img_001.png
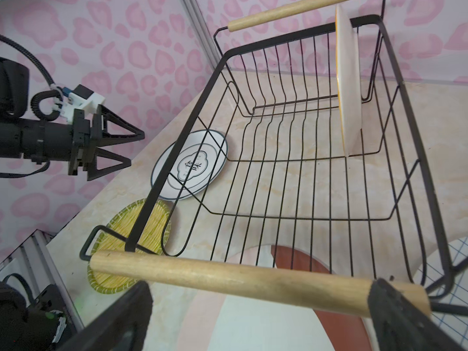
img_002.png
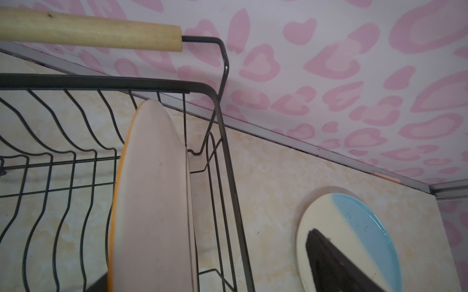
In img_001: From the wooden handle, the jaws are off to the left as seen in the photo.
